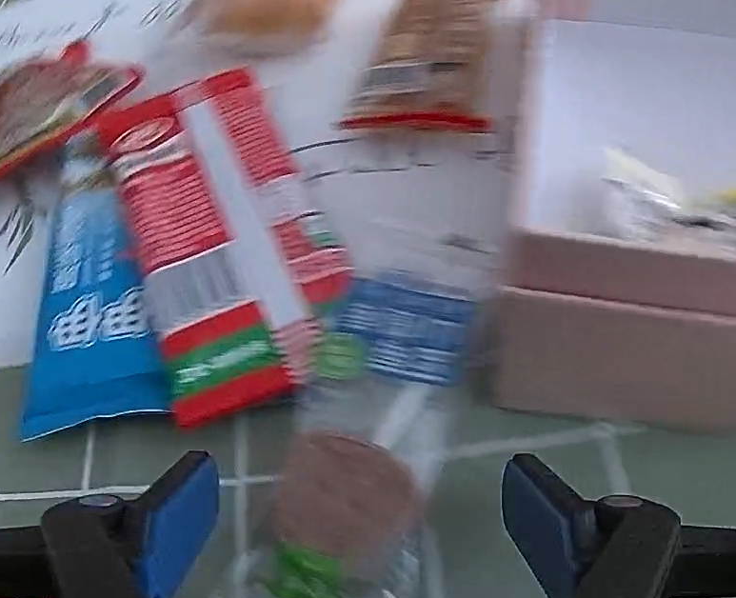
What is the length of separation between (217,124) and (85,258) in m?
0.065

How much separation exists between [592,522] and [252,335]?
11.8 centimetres

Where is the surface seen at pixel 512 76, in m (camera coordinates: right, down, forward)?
(0.058, -0.089, 0.271)

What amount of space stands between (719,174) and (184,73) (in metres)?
0.231

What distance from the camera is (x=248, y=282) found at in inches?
7.87

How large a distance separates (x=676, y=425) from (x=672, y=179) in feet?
0.299

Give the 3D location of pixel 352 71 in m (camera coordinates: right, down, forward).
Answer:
(-0.006, -0.095, 0.288)

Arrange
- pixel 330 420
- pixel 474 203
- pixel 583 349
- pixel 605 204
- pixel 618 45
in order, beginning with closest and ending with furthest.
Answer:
pixel 583 349, pixel 330 420, pixel 605 204, pixel 474 203, pixel 618 45

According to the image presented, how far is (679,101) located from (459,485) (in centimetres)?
17.3

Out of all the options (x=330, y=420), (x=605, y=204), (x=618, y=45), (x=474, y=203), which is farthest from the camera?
(x=618, y=45)

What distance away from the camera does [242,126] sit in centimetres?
23.8

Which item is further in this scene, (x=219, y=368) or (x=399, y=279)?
(x=399, y=279)

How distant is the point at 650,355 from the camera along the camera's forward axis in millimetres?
151

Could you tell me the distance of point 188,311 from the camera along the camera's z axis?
7.71 inches

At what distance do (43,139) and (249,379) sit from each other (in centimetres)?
15.2

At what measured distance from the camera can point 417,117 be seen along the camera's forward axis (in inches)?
9.58

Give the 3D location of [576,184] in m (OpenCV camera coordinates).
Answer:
(0.070, -0.038, 0.229)

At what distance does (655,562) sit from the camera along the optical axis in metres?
0.074

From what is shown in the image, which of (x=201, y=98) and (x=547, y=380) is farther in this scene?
(x=201, y=98)

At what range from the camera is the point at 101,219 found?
23.0cm

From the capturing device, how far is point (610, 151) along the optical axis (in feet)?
0.737

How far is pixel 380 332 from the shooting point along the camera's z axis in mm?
192

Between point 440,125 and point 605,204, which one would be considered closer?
point 605,204
